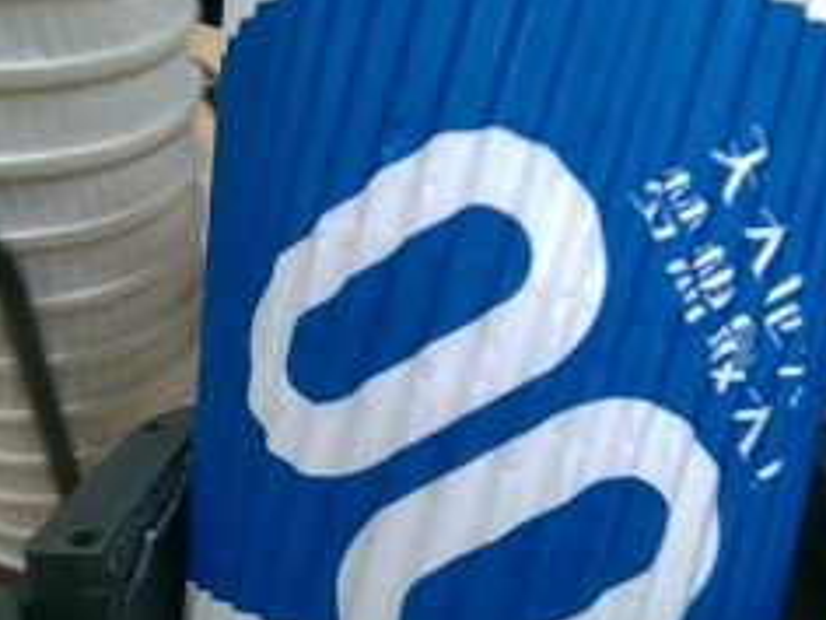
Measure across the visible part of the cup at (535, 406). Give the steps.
Physical size ≈ 5.3 cm
Opposite edges: (202, 384), (820, 425)
Size in the image = √((820 − 202)² + (425 − 384)²) = 619 px
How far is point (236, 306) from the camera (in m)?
0.063
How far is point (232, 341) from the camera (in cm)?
6.4
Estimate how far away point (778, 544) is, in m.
0.065
